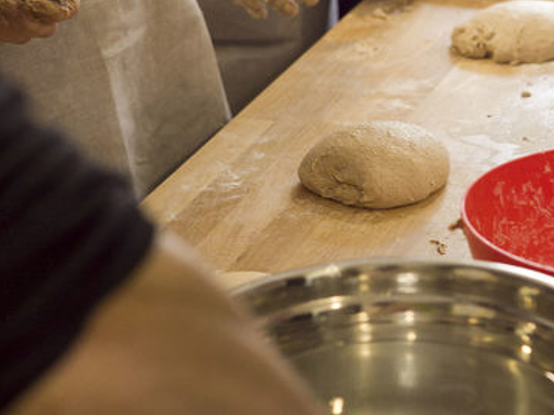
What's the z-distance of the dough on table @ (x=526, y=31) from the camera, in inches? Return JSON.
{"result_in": 70.3}

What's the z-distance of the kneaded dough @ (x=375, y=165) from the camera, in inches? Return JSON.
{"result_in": 58.6}

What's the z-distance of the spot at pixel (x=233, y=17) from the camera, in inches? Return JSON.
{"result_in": 83.1}

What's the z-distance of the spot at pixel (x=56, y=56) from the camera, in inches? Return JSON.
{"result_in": 65.2}

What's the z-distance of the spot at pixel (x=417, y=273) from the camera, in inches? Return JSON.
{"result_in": 45.8}

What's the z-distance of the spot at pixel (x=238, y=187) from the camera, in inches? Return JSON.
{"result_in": 60.4}

